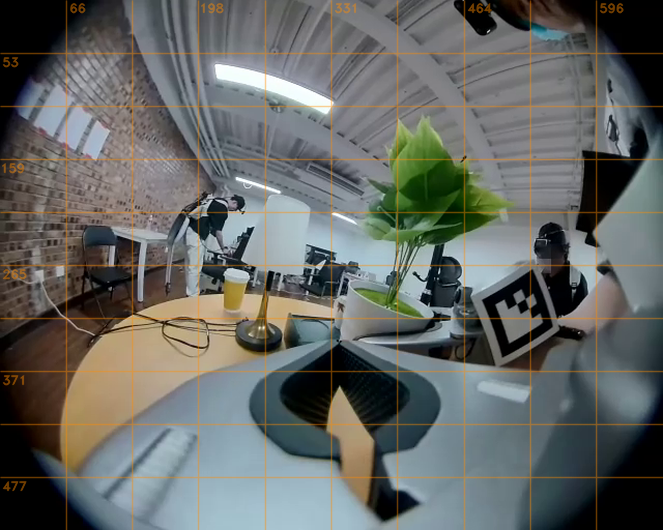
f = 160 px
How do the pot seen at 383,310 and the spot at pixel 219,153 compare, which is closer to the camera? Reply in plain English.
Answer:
For the pot seen at 383,310 versus the spot at pixel 219,153, closer to the camera is the pot seen at 383,310.
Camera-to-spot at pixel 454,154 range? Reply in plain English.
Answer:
The range from the camera to the spot at pixel 454,154 is 1.65 m.
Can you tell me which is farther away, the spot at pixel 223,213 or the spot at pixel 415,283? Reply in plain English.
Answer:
Of the spot at pixel 223,213 and the spot at pixel 415,283, the one farther from the camera is the spot at pixel 415,283.
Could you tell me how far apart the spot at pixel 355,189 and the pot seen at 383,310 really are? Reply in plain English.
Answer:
The segment joining the spot at pixel 355,189 and the pot seen at 383,310 has a length of 3.51 m.
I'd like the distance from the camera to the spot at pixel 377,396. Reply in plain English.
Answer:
The distance between the lens and the spot at pixel 377,396 is 0.07 m.
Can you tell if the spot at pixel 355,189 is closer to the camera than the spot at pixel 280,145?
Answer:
No
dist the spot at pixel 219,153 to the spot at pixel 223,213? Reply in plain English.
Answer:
The straight-line distance between the spot at pixel 219,153 and the spot at pixel 223,213 is 1.84 m.
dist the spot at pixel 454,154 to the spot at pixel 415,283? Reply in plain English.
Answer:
In the real scene, the spot at pixel 454,154 and the spot at pixel 415,283 are separated by 3.01 m, point to point.
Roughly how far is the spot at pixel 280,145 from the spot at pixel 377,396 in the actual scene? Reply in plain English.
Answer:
Measured in 3D, the distance from the spot at pixel 280,145 to the spot at pixel 377,396 is 3.60 m.
